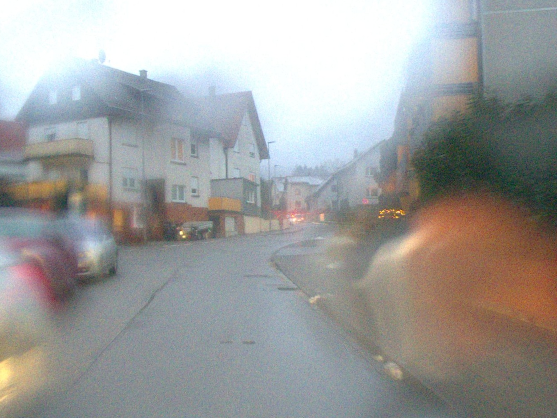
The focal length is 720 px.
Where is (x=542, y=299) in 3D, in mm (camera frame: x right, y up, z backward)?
(3335, -1093, -9044)

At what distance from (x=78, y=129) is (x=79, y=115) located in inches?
36.7

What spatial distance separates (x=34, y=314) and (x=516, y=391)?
389 centimetres

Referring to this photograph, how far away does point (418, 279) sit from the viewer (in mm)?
16151

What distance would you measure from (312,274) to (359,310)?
26.8ft

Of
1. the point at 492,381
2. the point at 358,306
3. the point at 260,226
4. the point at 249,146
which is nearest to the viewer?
the point at 492,381

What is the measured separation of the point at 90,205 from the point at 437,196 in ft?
101

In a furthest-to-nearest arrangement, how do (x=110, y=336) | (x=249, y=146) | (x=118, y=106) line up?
(x=249, y=146)
(x=118, y=106)
(x=110, y=336)

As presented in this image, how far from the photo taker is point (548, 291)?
8.88 m

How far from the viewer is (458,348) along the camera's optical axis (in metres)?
7.80

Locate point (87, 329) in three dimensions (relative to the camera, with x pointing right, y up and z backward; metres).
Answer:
(-2.74, -1.65, -10.30)

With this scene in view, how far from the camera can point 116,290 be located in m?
15.4

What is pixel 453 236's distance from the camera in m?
13.6

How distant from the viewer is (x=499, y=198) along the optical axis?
10524mm

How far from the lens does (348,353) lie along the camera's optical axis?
8292 millimetres

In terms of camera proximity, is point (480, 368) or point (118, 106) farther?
point (118, 106)

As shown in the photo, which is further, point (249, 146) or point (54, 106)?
point (249, 146)

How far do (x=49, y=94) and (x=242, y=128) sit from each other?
81.1 ft

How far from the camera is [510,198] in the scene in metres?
10.4

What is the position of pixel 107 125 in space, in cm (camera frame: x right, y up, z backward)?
(-1103, 510, -4641)

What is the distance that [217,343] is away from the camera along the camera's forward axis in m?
9.04

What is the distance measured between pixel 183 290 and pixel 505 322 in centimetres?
768

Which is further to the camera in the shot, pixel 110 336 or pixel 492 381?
pixel 110 336
